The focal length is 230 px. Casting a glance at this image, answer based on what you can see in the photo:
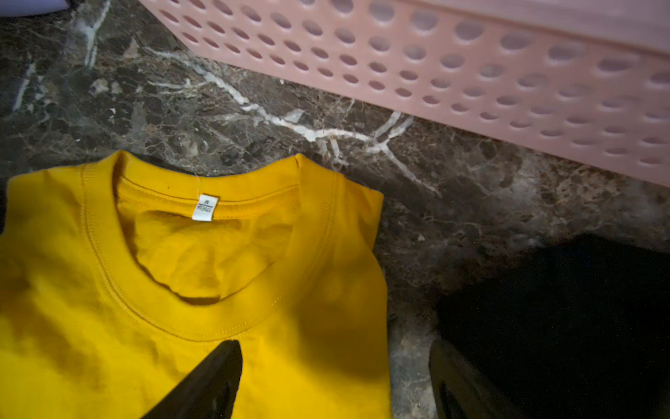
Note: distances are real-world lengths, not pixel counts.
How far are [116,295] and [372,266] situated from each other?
0.525 feet

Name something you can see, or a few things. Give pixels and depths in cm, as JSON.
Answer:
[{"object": "black shirt", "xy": [562, 308], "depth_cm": 11.6}, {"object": "basket wall", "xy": [435, 65], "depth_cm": 9.4}, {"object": "yellow shirt", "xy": [182, 290], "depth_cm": 14.5}]

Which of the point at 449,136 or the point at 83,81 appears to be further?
the point at 83,81

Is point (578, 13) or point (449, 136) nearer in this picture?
point (578, 13)

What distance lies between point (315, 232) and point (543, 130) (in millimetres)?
121

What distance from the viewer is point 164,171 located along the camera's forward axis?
158mm

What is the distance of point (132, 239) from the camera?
0.153m

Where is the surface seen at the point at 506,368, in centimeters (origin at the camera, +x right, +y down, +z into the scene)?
(8.7, 7.1, 11.7)

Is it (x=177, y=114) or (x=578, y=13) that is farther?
(x=177, y=114)

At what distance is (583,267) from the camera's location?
11.9 centimetres

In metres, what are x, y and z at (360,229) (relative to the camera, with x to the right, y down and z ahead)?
(0.017, 0.008, 0.138)

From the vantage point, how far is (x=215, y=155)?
0.526ft

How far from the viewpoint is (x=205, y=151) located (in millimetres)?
161

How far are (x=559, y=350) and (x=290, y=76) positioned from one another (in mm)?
199

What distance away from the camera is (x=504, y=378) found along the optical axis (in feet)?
0.383

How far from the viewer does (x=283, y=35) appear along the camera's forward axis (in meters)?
0.110

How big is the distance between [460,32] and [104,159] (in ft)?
0.749

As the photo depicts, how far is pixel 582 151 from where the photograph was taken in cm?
11.5
